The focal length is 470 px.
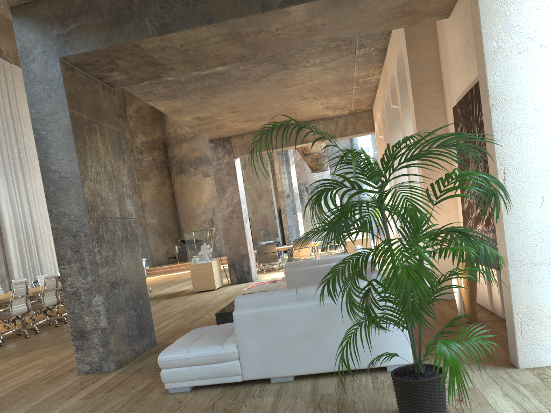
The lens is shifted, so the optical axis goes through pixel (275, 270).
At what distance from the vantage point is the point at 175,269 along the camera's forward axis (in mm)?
24333

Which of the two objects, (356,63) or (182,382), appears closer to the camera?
(182,382)

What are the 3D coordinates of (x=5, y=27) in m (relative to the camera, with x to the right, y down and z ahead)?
(-9.89, -8.90, 17.30)

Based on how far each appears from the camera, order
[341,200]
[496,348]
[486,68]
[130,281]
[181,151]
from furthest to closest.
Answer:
[181,151], [130,281], [496,348], [486,68], [341,200]

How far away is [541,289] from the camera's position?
3.24m

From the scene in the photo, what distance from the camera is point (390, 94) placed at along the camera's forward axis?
316 inches

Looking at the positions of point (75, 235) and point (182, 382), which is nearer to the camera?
point (182, 382)

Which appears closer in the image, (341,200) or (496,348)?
(341,200)

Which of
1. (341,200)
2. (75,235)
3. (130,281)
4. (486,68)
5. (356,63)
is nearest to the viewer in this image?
(341,200)

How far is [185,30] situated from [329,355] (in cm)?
338

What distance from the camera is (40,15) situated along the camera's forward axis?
4.77 meters

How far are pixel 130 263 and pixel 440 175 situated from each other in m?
4.03

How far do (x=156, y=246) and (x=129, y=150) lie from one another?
18.2 ft

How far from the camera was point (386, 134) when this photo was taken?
995 cm

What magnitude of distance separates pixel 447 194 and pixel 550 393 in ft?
12.1

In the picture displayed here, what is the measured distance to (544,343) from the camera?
3271 millimetres

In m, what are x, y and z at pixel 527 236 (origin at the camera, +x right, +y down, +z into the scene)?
(1.71, -0.23, 3.22)

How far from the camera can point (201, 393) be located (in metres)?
3.83

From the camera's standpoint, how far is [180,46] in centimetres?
493

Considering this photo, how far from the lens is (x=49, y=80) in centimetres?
482

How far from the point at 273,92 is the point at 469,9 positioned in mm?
5006

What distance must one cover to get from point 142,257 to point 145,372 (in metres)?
22.3

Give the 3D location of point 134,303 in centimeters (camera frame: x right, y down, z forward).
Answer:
(-169, 39, 566)
